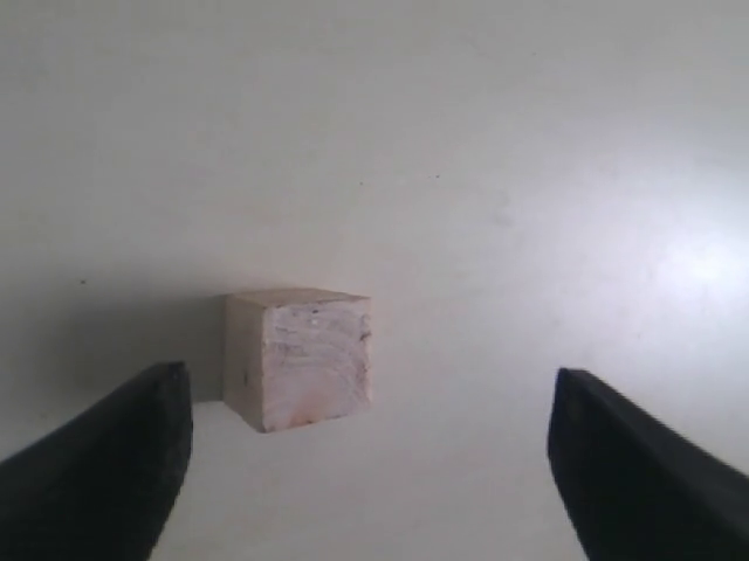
1. how far to the tiny pale wooden cube from the fingertips
[A] 3 inches
[B] 5 inches
[A]
